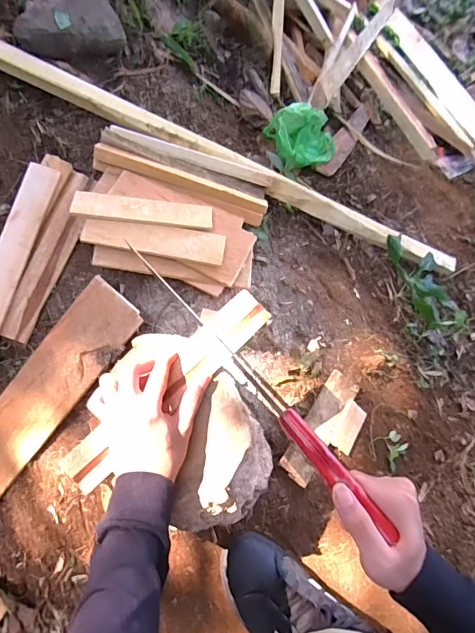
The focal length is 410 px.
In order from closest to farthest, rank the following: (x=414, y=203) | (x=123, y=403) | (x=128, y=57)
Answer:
1. (x=123, y=403)
2. (x=128, y=57)
3. (x=414, y=203)

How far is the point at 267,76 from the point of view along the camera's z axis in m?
0.963

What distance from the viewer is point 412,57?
1381 millimetres

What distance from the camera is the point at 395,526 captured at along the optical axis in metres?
0.339

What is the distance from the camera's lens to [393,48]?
4.310ft

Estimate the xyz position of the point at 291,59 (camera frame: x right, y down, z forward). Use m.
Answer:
(0.135, -0.642, 1.017)

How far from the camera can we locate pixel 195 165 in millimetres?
730

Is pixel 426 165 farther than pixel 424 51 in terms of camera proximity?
No

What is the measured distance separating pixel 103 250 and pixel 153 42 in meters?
0.472

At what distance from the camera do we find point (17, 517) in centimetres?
61.0

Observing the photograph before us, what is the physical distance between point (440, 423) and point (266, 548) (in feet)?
1.294

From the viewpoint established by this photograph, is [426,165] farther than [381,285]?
Yes

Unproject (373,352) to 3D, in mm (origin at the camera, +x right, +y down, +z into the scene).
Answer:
(235, 62, 701)

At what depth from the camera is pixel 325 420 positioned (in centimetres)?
62.6

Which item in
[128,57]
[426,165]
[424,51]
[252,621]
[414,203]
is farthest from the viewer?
[424,51]

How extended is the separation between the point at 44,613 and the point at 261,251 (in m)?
0.668

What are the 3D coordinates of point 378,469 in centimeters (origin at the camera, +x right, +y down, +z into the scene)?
(22.5, 24.5, 65.3)

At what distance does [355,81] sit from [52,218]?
0.885 m

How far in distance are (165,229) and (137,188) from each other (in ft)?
0.310

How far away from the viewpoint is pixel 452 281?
887 millimetres

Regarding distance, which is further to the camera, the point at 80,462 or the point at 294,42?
the point at 294,42

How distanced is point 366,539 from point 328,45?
1127 mm

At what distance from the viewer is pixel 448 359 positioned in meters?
0.791
